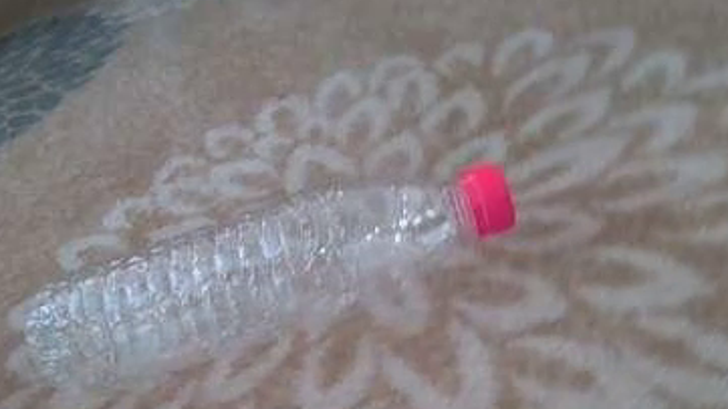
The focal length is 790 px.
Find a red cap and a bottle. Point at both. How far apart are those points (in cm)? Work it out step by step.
Red cap: pixel (482, 184), depth ≈ 34.3 cm
Bottle: pixel (208, 291), depth ≈ 35.3 cm
Difference in the image plane ≈ 12.9 cm
Depth difference = 35.3 - 34.3 = 1.0 cm
Distance = √(difference in the image plane² + depth difference²) = √(12.9² + 1.0²) = 12.9 cm
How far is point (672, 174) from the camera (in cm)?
37.1
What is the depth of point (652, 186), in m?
0.370
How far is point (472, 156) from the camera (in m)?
0.442
